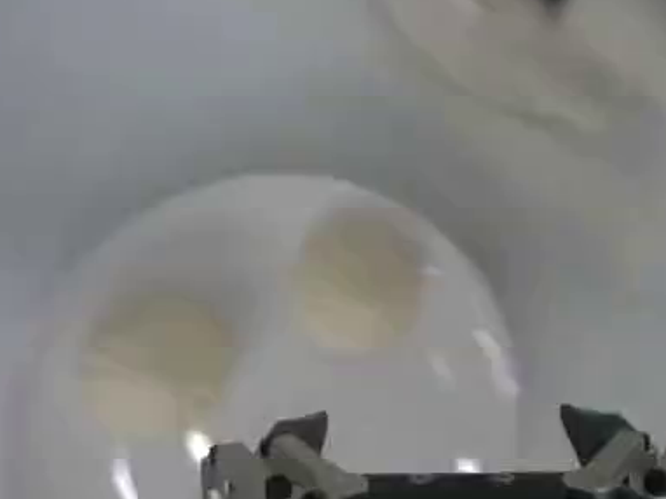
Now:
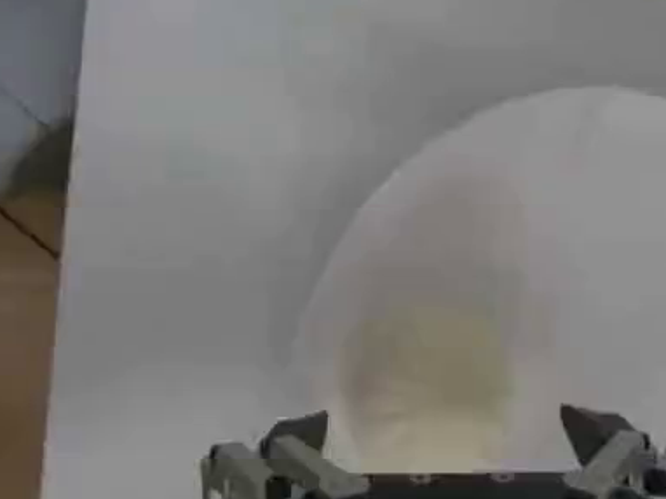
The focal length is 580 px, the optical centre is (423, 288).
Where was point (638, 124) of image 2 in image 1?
[395, 224]
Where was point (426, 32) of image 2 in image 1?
[257, 101]
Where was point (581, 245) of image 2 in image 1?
[327, 299]
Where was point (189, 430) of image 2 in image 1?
out of view
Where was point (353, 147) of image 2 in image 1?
[165, 165]
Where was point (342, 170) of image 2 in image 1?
[150, 179]
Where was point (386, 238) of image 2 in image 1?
[162, 242]
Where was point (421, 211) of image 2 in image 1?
[198, 231]
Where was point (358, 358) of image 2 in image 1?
[108, 326]
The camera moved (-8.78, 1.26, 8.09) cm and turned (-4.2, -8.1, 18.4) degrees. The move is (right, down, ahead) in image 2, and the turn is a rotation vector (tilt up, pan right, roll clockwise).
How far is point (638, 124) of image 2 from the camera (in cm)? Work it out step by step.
Same point in image 1: (395, 224)
Lens distortion: small
Corrected for the turn = (395, 224) rotated by (4.2, 8.1, -18.4) degrees = (450, 180)
Disparity in x = 450 - 638 = -188 px
Pixels from centre = 450 - 423 = 27 px
Depth = (focal length * move right - pixels from centre * move ahead) / disparity = (580 * (-8.78) - 27 * 8.09) / (-188) = (-5092.4 - 218.43) / (-188) = -5310.83 / (-188) = 28.2 cm
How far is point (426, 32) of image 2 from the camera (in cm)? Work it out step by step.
Same point in image 1: (257, 101)
Lens distortion: small
Corrected for the turn = (257, 101) rotated by (4.2, 8.1, -18.4) degrees = (283, 110)
Disparity in x = 283 - 426 = -143 px
Pixels from centre = 283 - 423 = -140 px
Depth = (focal length * move right - pixels from centre * move ahead) / disparity = (580 * (-8.78) - (-140) * 8.09) / (-143) = (-5092.4 - (-1132.6)) / (-143) = -3959.8 / (-143) = 27.7 cm
